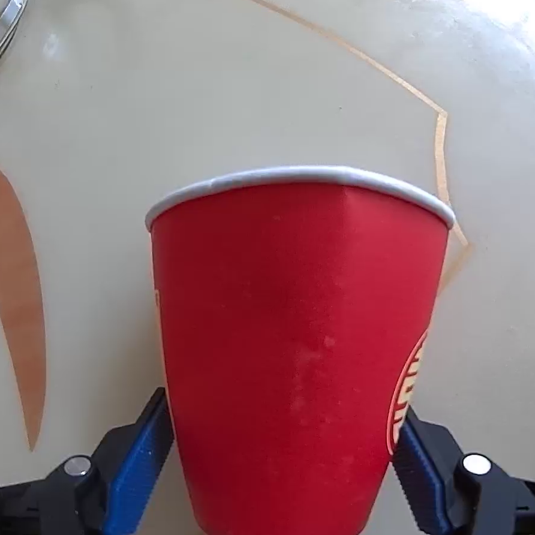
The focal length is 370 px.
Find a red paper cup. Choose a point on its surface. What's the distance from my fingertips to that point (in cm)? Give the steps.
Where the fingertips would meet: pixel (279, 398), depth ≈ 13.1 cm
Red paper cup: pixel (292, 366), depth ≈ 7.1 cm
Forward = object depth - fingertip depth = 7.1 - 13.1 = -6.0 cm
Right of the fingertips ≈ 0.3 cm
Down from the fingertips ≈ -2.2 cm
Distance = sqrt(forward^2 + right^2 + down^2) = sqrt((-6.0)^2 + 0.3^2 + (-2.2)^2) = 6.4 cm
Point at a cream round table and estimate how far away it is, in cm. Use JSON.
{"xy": [280, 66], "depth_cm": 14.5}
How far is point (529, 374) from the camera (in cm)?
13.0
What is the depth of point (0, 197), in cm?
15.1
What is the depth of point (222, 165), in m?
0.143
